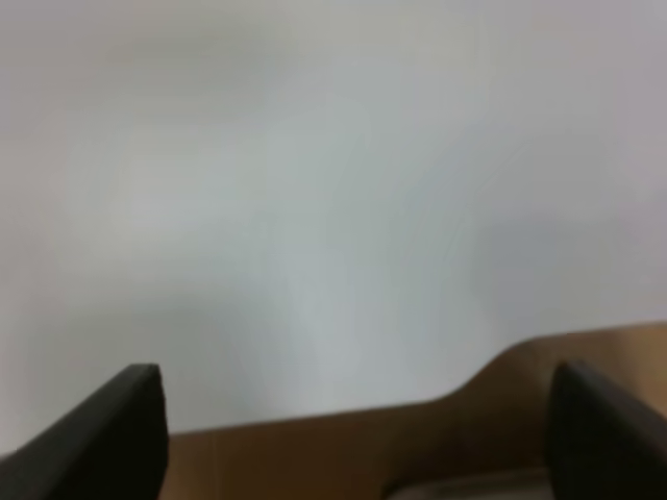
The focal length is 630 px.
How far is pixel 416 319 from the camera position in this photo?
31.2 centimetres

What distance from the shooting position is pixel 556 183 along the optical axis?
12.70 inches

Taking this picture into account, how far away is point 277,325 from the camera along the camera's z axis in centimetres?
31.2

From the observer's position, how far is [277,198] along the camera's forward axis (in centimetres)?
32.4

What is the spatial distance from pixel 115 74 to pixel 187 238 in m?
0.100

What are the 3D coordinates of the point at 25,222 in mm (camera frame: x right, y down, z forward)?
(-155, -12, 324)

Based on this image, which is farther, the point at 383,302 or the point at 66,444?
the point at 383,302

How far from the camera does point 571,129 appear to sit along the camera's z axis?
328 mm

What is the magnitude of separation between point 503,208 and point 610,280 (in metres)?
0.062

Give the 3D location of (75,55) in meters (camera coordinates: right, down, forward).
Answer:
(-0.138, -0.103, 0.344)

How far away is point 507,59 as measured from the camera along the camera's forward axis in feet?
1.106

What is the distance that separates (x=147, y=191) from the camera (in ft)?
1.070

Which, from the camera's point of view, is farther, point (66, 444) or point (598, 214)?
point (598, 214)

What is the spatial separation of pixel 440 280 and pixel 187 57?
0.179 meters

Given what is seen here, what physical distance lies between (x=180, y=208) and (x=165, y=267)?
3.1 centimetres

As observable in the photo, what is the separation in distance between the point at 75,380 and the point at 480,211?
0.216m

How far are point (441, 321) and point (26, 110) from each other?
24.2cm

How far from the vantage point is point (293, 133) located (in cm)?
33.1

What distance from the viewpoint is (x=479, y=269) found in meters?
0.315

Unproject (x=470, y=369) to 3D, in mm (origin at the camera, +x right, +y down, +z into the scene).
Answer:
(67, 60, 309)

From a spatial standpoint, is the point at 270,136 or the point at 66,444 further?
the point at 270,136
